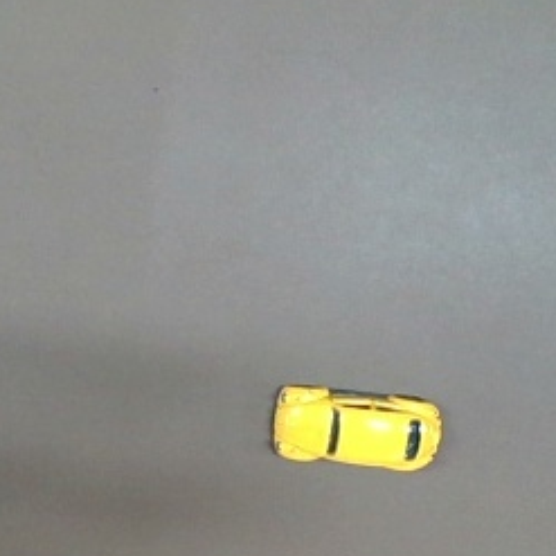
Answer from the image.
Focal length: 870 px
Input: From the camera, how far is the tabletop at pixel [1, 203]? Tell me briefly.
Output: 21.8 inches or so.
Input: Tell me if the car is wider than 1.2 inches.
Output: Yes.
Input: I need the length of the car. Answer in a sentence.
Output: That's around 4.1 inches.
